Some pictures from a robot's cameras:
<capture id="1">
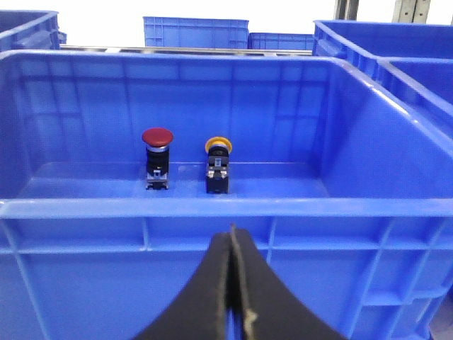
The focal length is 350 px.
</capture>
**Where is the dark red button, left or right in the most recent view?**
Left

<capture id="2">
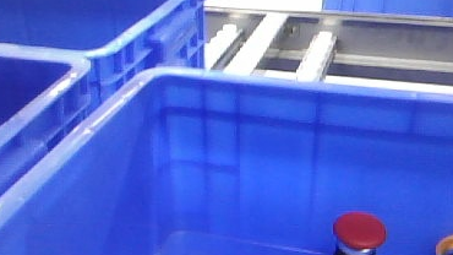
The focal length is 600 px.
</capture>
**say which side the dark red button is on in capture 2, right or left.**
Right

